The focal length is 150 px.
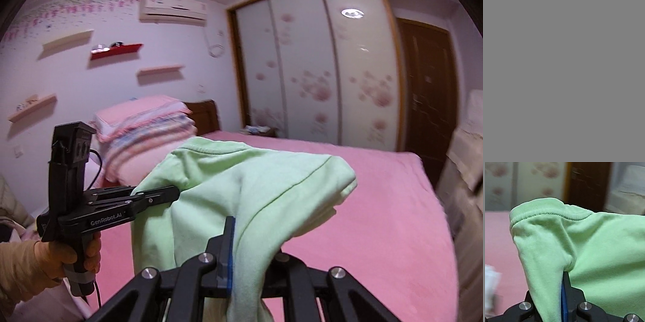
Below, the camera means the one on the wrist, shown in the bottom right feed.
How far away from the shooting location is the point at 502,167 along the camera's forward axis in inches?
67.61

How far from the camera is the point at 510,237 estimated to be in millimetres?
977

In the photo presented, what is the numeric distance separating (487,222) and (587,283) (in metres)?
1.241

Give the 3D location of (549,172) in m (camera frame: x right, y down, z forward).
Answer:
(-0.200, -0.956, 1.940)

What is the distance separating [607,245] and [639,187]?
1769 mm

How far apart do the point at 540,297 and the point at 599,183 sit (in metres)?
3.078

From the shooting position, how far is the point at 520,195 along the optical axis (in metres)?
1.973

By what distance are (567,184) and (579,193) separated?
0.785m

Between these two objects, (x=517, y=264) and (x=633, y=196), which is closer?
(x=517, y=264)

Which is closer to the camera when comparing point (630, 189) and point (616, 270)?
point (616, 270)

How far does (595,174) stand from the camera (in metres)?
2.730

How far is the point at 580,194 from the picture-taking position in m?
2.838

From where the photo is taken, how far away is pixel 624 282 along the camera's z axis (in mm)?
130

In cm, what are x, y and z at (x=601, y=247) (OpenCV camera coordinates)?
(3.6, 0.5, 15.0)

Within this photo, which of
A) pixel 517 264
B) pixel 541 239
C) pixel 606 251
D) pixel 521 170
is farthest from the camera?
pixel 521 170

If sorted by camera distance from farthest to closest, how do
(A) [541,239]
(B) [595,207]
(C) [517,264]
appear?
(B) [595,207], (C) [517,264], (A) [541,239]

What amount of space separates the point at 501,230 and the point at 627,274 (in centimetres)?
105.4

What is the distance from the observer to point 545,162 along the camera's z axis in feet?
6.077

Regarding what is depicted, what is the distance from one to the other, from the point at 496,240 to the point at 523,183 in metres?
1.283

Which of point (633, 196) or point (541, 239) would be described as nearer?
point (541, 239)

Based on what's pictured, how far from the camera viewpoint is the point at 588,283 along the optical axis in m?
0.130

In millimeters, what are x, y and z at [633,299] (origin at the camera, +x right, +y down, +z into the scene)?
(64, 52, 122)

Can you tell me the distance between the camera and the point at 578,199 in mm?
2884
